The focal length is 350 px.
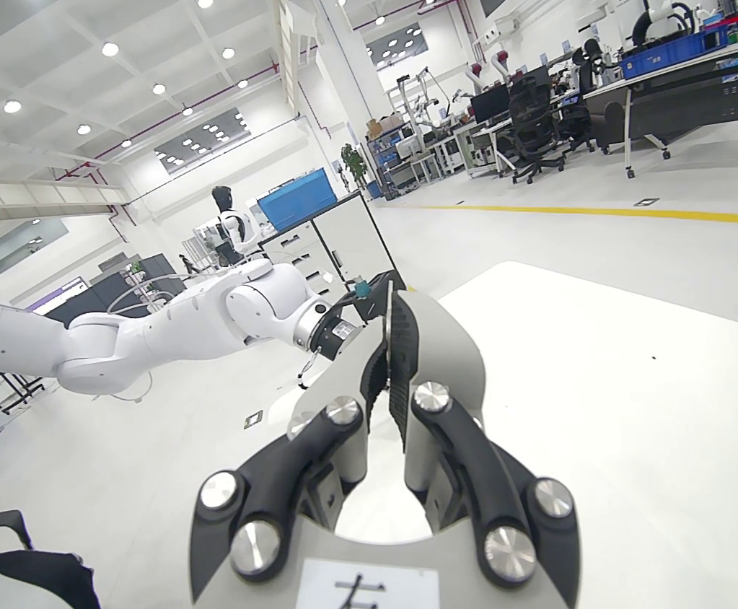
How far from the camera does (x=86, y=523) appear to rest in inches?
82.79

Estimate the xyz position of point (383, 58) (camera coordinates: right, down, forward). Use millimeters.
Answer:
(300, -4535, 6304)

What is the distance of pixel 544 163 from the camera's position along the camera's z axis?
13.800ft

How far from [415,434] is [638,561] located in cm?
26.9

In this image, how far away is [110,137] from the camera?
224.24 inches

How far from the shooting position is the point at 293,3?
13.127 ft

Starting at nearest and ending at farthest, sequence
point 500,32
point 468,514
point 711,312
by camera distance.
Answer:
point 468,514
point 711,312
point 500,32

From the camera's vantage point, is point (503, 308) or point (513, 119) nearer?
point (503, 308)

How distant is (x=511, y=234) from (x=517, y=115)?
2042 millimetres

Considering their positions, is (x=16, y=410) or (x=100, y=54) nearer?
(x=100, y=54)

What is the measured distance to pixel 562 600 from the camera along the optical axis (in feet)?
0.161

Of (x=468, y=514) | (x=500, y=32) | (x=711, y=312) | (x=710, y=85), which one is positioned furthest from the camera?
(x=500, y=32)

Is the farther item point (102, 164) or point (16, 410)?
point (102, 164)

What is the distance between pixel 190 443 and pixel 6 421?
4.250 metres

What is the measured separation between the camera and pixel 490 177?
5234mm

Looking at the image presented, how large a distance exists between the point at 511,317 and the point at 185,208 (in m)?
6.845

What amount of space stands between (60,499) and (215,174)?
541.7 centimetres

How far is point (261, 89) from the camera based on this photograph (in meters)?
6.104

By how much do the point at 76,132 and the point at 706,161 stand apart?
24.331 ft

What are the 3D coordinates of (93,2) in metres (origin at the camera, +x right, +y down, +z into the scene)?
(-2.656, -2.917, 3.050)

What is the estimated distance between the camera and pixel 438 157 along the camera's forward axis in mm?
6222

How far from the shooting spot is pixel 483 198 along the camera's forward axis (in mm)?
4458

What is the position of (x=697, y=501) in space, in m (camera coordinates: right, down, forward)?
(0.246, 0.147, 0.234)
